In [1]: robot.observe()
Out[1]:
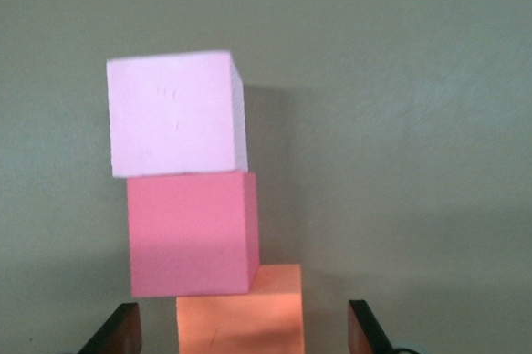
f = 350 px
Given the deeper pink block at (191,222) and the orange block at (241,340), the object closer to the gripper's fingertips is the orange block.
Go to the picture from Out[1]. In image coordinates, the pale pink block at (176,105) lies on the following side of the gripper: left.
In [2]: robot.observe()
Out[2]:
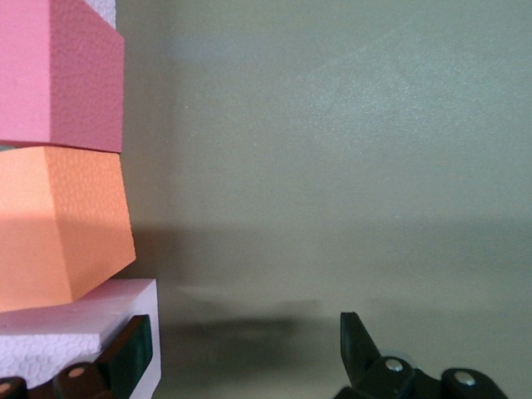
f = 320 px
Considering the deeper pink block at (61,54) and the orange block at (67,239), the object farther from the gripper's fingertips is the deeper pink block.
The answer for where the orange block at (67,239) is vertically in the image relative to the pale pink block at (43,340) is up.
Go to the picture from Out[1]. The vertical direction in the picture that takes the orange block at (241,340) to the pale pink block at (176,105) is up.
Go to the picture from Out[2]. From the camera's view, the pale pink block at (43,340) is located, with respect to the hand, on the left.
